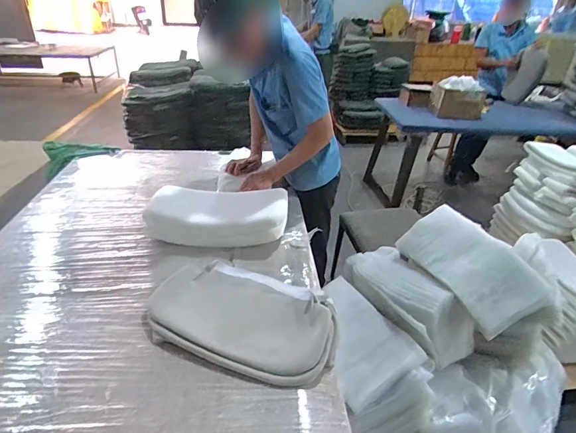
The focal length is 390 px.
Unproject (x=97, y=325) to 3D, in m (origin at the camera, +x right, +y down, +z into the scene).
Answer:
(-0.461, 0.263, 0.948)

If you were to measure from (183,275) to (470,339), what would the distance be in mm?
1039

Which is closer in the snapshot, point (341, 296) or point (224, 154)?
point (341, 296)

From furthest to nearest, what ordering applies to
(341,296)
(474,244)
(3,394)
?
(341,296) → (474,244) → (3,394)

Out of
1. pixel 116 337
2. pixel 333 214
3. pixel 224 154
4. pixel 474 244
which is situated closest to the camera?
pixel 116 337

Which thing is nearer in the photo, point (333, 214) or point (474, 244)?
point (474, 244)

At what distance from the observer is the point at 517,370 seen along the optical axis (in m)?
1.372

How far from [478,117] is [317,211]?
1.496 meters

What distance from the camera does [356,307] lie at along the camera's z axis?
1.463m

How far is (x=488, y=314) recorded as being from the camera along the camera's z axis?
126.5 centimetres

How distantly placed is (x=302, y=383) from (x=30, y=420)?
1.730ft

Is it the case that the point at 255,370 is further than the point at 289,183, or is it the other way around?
the point at 289,183

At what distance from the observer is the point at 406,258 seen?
1.533 m

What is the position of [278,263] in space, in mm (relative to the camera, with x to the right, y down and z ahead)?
(-30, 146, 1202)

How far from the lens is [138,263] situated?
114.0cm

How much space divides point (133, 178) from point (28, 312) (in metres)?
0.767

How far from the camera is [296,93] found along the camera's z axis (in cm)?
126.2

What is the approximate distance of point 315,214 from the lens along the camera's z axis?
1624 mm

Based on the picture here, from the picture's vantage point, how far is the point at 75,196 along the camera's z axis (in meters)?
1.517

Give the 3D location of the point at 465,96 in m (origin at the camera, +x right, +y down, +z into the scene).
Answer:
(1.051, -0.709, 2.315)

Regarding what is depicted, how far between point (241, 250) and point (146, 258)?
0.922ft

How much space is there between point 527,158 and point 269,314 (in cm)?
179.8

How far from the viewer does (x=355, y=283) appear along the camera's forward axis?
1.670 m
